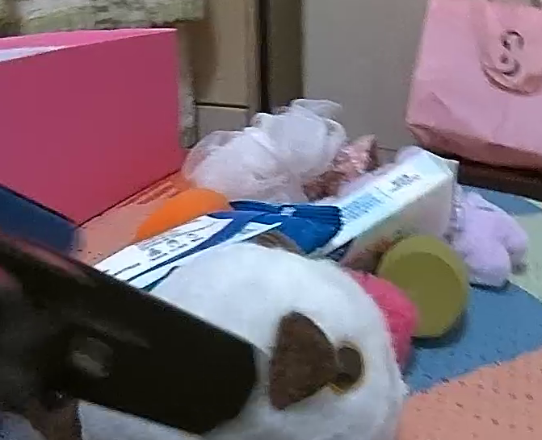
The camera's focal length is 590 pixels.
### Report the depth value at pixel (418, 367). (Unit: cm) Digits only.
21.8

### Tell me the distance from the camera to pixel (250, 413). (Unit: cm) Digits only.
11.7

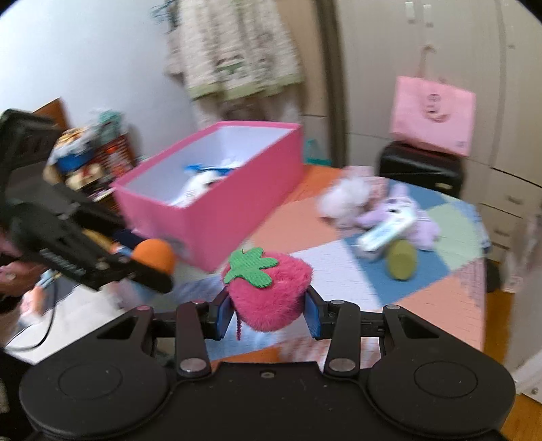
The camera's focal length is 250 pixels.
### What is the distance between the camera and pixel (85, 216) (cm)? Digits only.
19.8

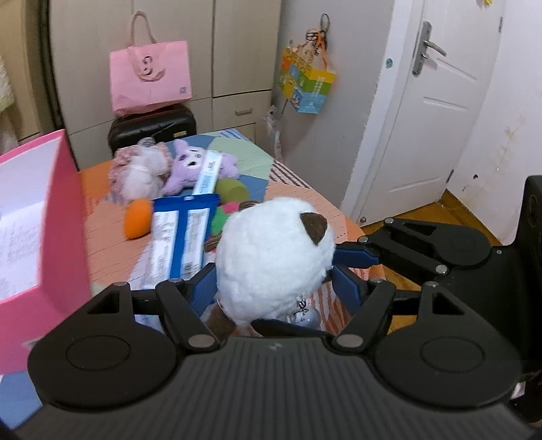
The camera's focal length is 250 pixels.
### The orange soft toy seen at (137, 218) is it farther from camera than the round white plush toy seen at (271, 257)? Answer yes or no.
yes

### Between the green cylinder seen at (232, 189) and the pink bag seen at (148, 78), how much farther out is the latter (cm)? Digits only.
45.6

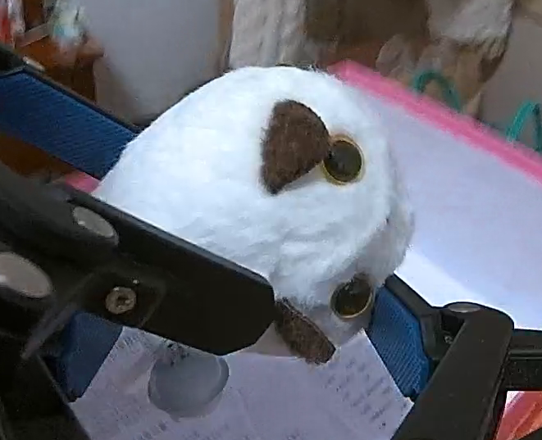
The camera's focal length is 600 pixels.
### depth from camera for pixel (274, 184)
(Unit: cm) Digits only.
12.6

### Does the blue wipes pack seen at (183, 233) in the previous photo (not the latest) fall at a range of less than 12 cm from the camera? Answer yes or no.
no

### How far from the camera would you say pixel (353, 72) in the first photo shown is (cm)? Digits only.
110.8

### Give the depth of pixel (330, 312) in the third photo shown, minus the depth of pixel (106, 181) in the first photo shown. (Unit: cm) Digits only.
-15.5

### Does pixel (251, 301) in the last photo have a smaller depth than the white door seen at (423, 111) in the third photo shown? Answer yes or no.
yes

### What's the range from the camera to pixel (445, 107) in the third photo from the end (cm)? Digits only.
65.1

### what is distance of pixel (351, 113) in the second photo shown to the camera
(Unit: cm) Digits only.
100.2

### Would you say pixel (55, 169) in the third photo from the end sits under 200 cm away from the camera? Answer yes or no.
yes

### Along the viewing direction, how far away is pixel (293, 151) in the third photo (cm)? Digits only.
128.2

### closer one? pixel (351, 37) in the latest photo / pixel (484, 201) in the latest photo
pixel (484, 201) in the latest photo

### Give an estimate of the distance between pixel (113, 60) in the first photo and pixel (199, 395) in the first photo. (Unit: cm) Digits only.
32.5

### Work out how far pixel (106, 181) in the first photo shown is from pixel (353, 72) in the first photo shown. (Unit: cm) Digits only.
81.3

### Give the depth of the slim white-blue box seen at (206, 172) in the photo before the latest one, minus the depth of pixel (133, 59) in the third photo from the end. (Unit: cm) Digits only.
-72.6

